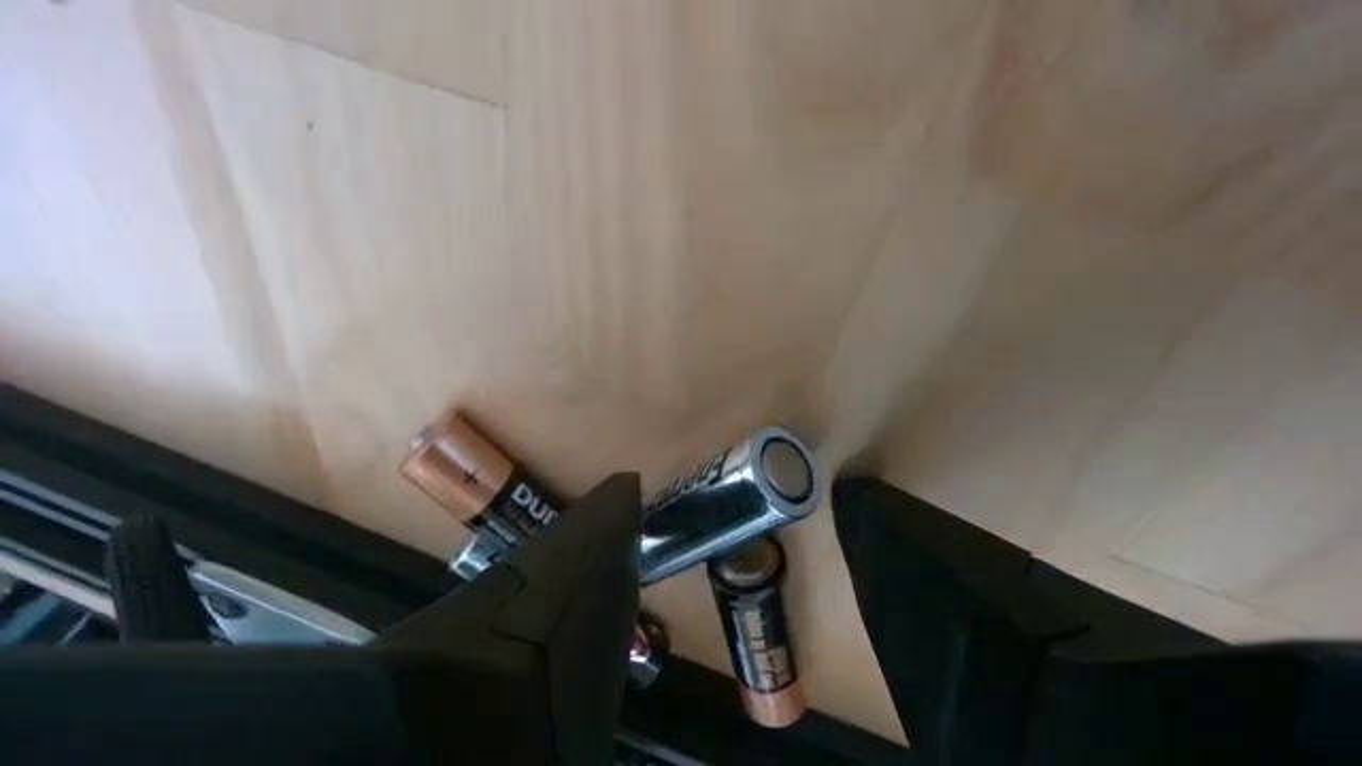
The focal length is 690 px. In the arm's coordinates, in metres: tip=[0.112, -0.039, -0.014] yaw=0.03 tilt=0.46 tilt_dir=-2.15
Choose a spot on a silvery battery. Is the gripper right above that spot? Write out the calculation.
Silvery battery: at (735, 494)
Spot straight below the gripper: (750, 510)
Offset right in the image ~ -0.001 m
Offset up in the image ~ 0.010 m
Image right, in the arm's axes = (cos(yaw), sin(yaw)) = (cos(0.03), sin(0.03)) = (1.000, 0.030)
Image up, in the arm's axes = (-sin(yaw), cos(yaw)) = (-0.030, 1.000)
Move = offset right * image right + offset up * image up = -0.001 * (1.000, 0.030) + 0.010 * (-0.030, 1.000) = (-0.001, 0.010) m
Goal = tip + move = (0.112, -0.039) + (-0.001, 0.010) = (0.111, -0.029) m
Length of the move = sqrt((-0.001)**2 + 0.010**2) = 0.010 m
Lined up (within 0.02 m)? 0.010 < 0.02, so yes
